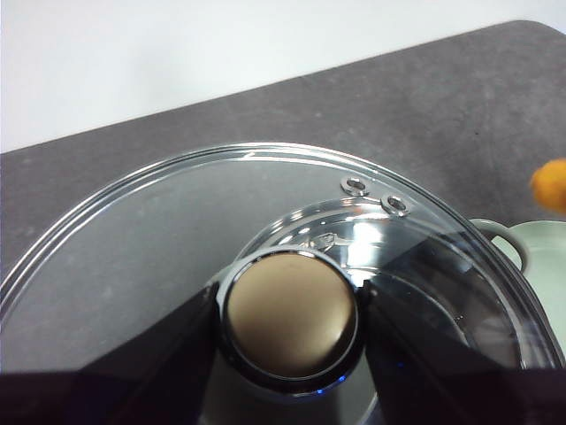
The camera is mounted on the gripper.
**Question:** Checking: how far is pixel [439, 323] from pixel [300, 359] (cm)? Digits only.
**Answer:** 8.5

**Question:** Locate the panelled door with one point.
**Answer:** No panelled door in this image.

